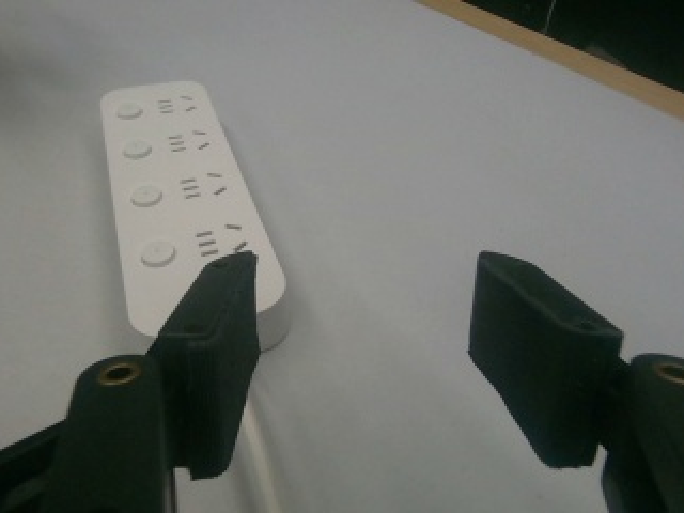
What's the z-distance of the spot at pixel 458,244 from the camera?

about 27.7 cm

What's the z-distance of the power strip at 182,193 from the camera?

about 23.7 cm

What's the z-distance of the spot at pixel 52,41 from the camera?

about 40.4 cm

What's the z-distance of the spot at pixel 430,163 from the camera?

about 32.9 cm

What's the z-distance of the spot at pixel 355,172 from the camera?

about 31.5 cm

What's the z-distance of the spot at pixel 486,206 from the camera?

about 30.4 cm

